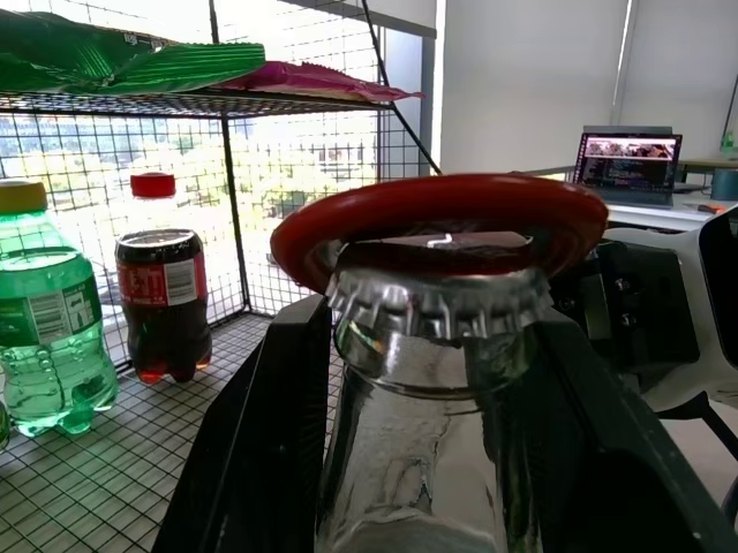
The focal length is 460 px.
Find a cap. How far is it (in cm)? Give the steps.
Location: (147, 184)
Edges: (132, 184), (174, 184)
Size in the image = 174 − 132 = 42 px
Physical size ≈ 2.9 cm
Depth = focal length × physical size ÷ size in the image = 460 × 2.9 ÷ 42 = 31.8 cm
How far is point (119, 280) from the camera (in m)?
0.334
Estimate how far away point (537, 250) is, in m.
0.072
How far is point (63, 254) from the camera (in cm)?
27.8
